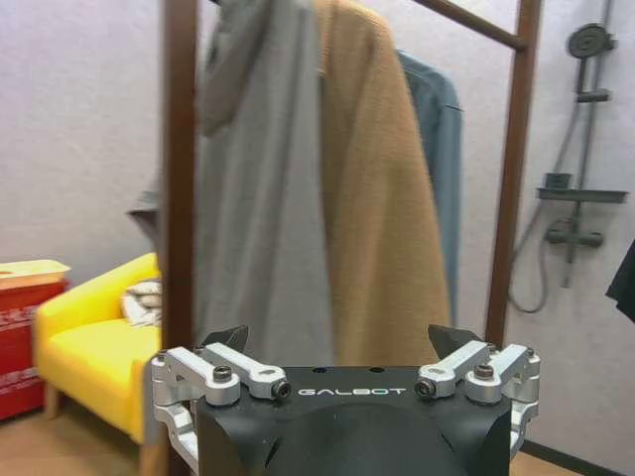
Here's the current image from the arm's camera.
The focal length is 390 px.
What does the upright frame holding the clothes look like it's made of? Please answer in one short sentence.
It looks like it's made of brown wood.

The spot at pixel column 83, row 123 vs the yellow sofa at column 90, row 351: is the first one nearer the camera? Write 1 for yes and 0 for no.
0

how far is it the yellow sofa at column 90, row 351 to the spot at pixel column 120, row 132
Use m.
1.1 meters.

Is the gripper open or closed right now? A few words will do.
It's open.

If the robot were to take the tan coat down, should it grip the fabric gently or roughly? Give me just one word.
Gently

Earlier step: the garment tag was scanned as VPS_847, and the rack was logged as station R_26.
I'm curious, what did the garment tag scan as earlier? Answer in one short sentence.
The garment tag was scanned as VPS_847.

